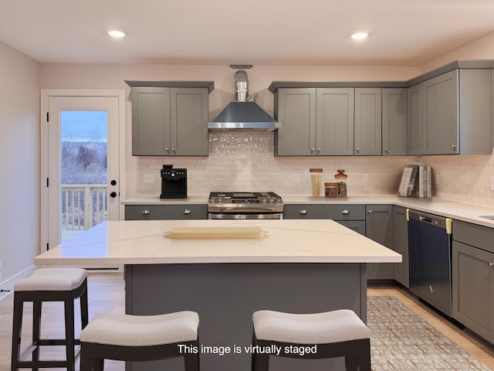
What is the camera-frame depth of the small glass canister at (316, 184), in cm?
493.2
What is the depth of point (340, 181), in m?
4.88
